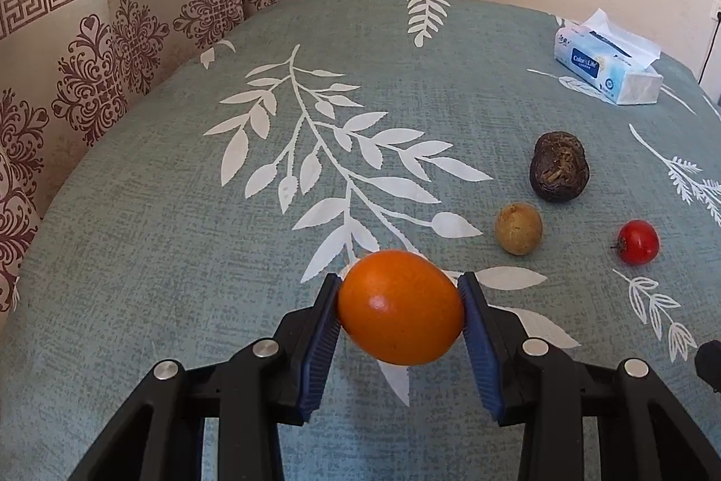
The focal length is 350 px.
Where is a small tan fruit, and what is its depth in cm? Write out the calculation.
Location: (519, 228)
Edge pixels: (518, 202), (518, 256)
Apparent span = 256 − 202 = 54 px
Real span ≈ 2.9 cm
Distance from the camera = focal length × real span / apparent span = 350 × 2.9 / 54 = 18.8 cm
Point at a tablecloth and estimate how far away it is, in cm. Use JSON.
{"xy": [178, 216], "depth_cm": 17.8}
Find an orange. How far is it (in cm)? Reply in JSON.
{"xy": [400, 307], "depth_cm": 9.7}
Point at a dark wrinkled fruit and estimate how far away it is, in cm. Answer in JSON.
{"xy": [560, 167], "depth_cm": 20.1}
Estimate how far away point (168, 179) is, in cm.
19.5
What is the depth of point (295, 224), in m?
0.19
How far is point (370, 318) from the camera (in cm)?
9.7
